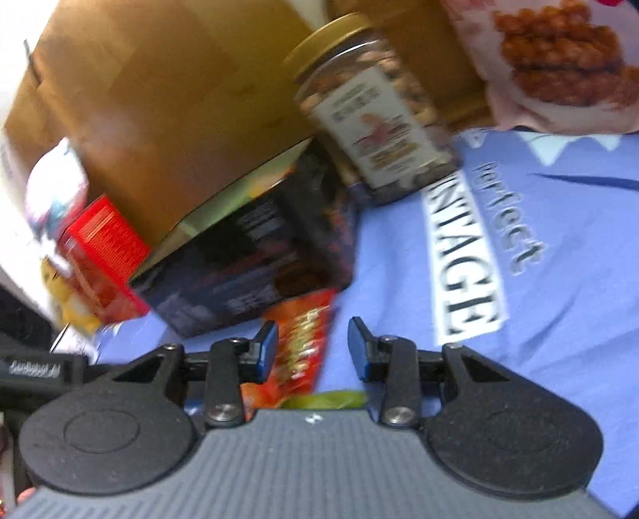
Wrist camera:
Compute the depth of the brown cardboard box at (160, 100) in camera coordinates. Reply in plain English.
The depth is 321 millimetres.
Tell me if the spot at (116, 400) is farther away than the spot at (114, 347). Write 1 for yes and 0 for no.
0
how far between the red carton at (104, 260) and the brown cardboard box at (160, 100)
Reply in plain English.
About 262 millimetres apart.
